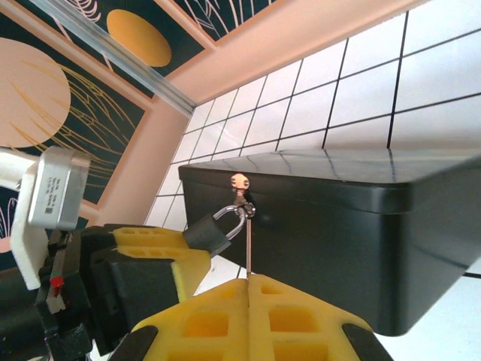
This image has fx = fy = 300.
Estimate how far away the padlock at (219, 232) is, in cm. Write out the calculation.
Physical size ≈ 2.8 cm
Edge pixels: (207, 214), (228, 245)
Size in pixels = √((228 − 207)² + (245 − 214)²) = 37 px
Distance = focal length × physical size ÷ size in pixels = 300 × 2.8 ÷ 37 = 22.7 cm
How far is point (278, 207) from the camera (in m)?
0.219
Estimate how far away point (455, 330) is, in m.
0.247
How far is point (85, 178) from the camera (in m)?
0.162
